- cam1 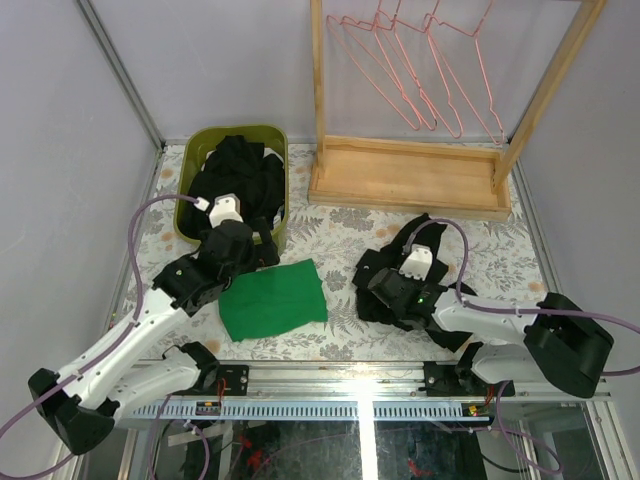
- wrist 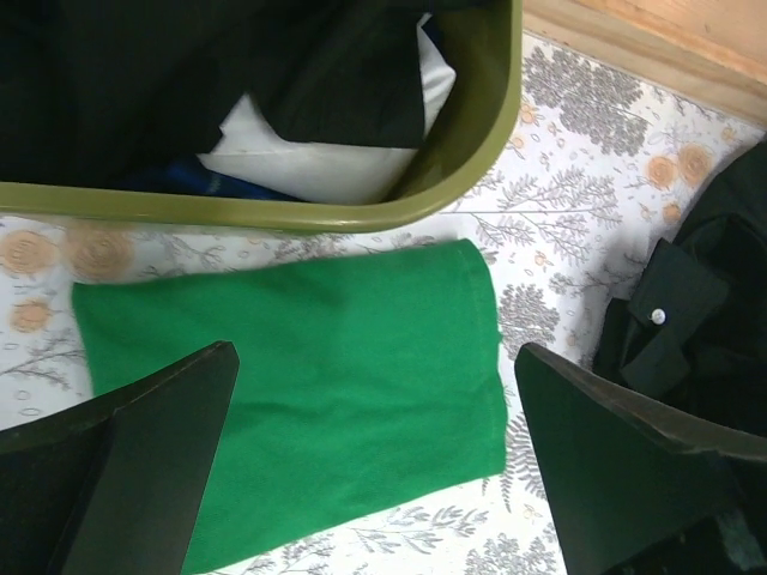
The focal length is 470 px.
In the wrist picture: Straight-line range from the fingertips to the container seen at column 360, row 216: 1.9in.
